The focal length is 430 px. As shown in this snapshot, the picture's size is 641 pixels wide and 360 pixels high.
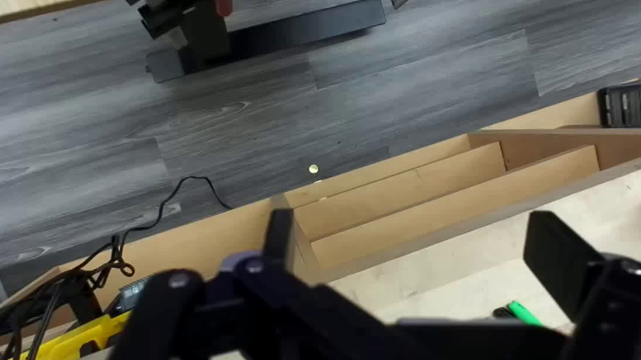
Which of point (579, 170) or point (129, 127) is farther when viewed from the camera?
point (129, 127)

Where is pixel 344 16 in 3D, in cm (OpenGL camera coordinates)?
(7.1, 48.8, -128.4)

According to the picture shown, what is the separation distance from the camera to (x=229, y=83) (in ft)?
4.24

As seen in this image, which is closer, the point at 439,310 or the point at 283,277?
the point at 283,277

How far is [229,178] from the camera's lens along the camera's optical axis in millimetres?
1317

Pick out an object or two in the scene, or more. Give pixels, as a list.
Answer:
- green-ended pen (523, 314)

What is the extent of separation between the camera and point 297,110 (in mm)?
1334

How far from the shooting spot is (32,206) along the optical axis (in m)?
1.24

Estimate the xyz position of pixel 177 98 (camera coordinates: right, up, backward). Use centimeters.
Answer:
(-41.6, 23.7, -127.3)

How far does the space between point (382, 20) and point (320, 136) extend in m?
0.40

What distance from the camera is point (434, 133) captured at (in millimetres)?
1416

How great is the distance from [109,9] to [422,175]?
0.97m

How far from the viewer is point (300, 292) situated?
97 mm

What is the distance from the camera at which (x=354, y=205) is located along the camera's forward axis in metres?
1.05

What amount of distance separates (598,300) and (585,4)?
1.73 metres

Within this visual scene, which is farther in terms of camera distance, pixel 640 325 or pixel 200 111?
pixel 200 111

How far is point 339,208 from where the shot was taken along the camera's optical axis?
3.418 ft

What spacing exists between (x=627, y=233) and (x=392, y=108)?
3.187 feet
